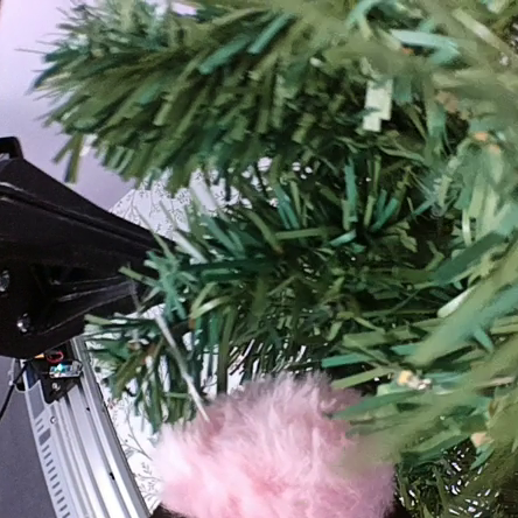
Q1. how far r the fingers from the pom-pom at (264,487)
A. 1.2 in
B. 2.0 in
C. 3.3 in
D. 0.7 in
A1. A

